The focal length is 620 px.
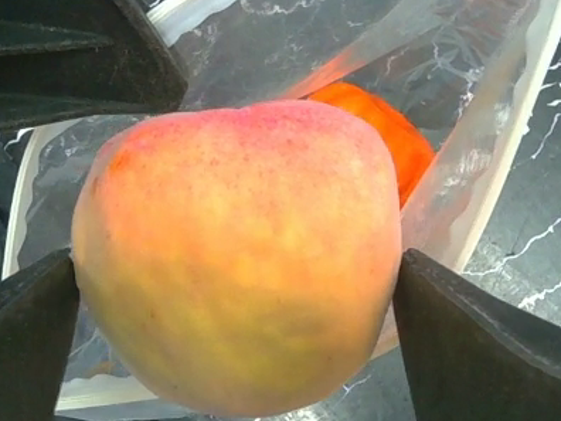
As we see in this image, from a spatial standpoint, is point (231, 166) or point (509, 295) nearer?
point (231, 166)

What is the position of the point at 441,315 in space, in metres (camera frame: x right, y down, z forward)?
(0.029, 0.019, 0.114)

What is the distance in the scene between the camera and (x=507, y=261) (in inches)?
14.76

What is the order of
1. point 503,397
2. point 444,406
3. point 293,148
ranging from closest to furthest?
point 503,397 → point 444,406 → point 293,148

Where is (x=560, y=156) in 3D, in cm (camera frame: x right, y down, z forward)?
(16.8, -3.3, 37.8)

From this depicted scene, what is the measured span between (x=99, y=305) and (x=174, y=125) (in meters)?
0.046

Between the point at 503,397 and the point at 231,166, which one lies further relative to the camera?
the point at 231,166

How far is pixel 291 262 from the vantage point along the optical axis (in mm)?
130

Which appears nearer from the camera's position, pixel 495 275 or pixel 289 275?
pixel 289 275

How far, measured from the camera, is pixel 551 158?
37.9 centimetres

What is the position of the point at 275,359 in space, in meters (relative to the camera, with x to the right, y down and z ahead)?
(-0.001, 0.033, 0.138)

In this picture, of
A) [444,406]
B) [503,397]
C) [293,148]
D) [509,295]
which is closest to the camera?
[503,397]

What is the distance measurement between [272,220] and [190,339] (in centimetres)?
3.3

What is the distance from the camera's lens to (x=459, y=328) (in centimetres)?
10.6

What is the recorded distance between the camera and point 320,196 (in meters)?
0.134

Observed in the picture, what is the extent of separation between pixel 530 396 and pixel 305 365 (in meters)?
0.065

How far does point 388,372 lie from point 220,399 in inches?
9.90

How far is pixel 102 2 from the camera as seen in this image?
0.143m

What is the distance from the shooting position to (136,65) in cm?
16.2

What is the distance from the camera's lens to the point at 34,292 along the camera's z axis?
0.379 ft

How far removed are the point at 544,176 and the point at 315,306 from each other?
0.290 meters

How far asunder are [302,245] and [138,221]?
3.6 centimetres

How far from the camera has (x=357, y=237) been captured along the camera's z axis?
0.445ft
